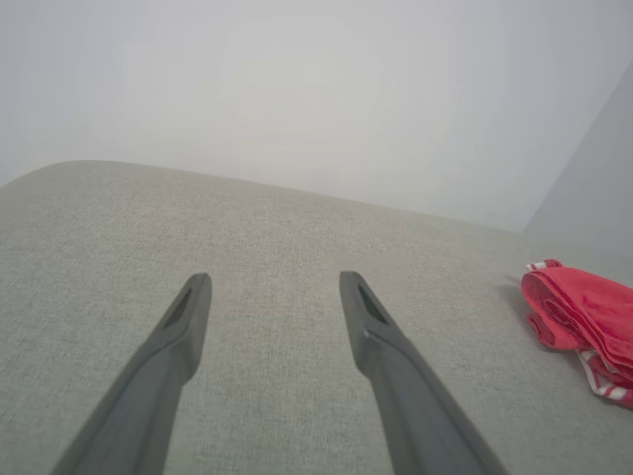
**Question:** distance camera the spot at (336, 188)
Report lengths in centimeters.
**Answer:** I'd say 73.0 cm.

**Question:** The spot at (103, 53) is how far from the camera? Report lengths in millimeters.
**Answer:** I'd say 538 mm.

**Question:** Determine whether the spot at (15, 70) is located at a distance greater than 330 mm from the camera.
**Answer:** Yep.

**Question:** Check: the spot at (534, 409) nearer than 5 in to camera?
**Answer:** Nope.

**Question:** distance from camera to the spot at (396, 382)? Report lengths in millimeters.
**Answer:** About 70 mm from the camera.

